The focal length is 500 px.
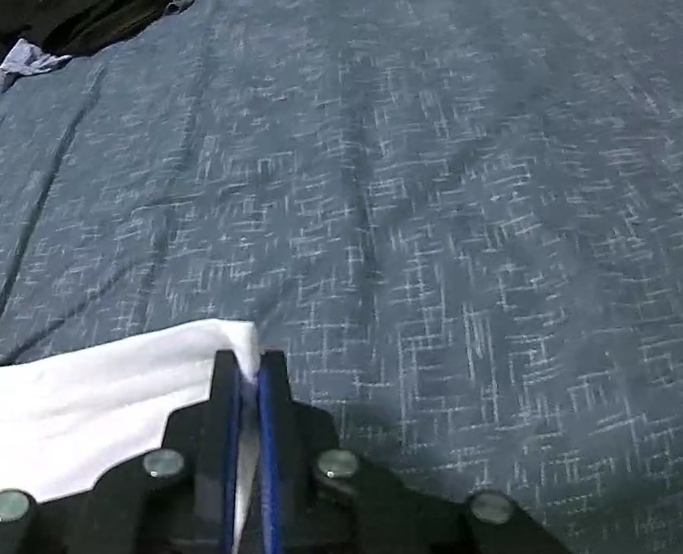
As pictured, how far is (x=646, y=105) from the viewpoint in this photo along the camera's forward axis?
248mm

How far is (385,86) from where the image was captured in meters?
0.296

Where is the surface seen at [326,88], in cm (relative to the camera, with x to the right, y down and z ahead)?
(-0.7, -12.1, 30.4)

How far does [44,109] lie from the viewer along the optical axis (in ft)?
1.201

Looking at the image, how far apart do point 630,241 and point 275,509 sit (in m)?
0.201

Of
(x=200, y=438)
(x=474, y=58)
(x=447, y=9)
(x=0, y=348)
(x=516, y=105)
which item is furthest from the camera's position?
(x=447, y=9)

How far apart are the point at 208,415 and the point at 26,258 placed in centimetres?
23.7

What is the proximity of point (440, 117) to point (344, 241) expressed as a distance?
100 millimetres

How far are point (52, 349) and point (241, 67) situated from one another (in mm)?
241

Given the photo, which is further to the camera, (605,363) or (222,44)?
(222,44)

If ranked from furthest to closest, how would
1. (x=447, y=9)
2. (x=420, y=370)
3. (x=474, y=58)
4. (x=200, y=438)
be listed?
(x=447, y=9) → (x=474, y=58) → (x=420, y=370) → (x=200, y=438)

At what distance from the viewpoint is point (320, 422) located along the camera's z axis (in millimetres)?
98

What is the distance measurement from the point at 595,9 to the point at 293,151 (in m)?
0.272

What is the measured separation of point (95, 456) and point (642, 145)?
0.990 ft

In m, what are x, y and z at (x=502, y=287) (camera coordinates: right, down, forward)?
(0.070, 0.005, 0.207)

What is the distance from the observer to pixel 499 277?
209mm

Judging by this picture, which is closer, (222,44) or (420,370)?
(420,370)

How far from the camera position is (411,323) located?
8.09 inches

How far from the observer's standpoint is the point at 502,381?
0.185 meters

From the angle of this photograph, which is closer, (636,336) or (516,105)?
(636,336)

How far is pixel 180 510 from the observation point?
0.070 metres

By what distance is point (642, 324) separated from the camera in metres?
0.181

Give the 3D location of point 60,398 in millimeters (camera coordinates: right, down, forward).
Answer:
(-111, 52, 173)
